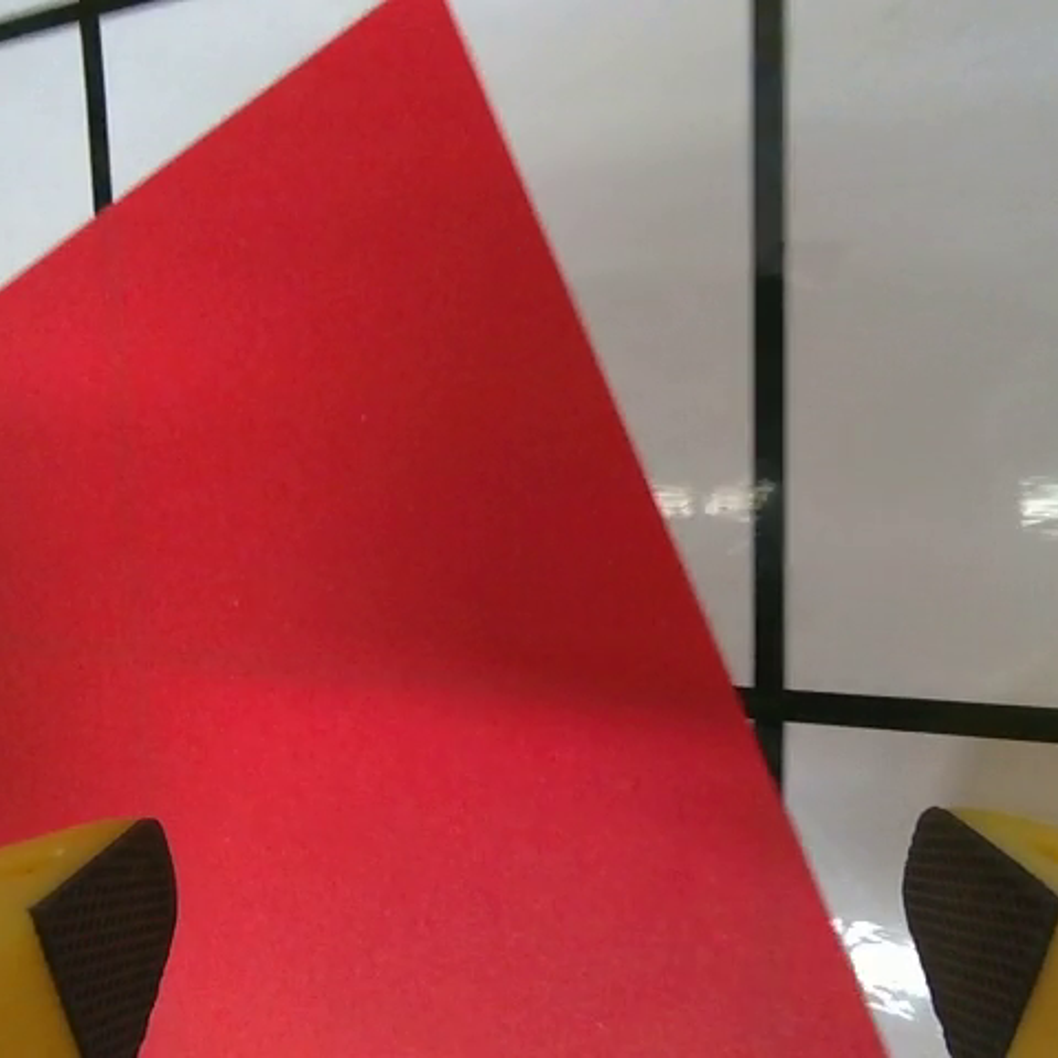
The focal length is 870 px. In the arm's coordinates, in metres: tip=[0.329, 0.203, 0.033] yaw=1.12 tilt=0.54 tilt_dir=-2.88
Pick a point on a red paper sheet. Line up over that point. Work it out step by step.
Red paper sheet: at (252, 538)
Spot straight below the gripper: (602, 786)
Error right in the picture ≈ -0.054 m
Error up in the picture ≈ 0.033 m
Picture right, in the arm's axes = (cos(yaw), sin(yaw)) = (cos(1.12), sin(1.12)) = (0.436, 0.900)
Picture up, in the arm's axes = (-sin(yaw), cos(yaw)) = (-0.900, 0.436)
Move = error right × picture right + error up × picture up = -0.054 × (0.436, 0.900) + 0.033 × (-0.900, 0.436) = (-0.053, -0.034) m
Target = tip + move = (0.329, 0.203) + (-0.053, -0.034) = (0.276, 0.169) m
Distance to move = √((-0.053)² + (-0.034)²) = 0.063 m
Lined up already (within 0.02 m)? 0.063 ≥ 0.02, so no
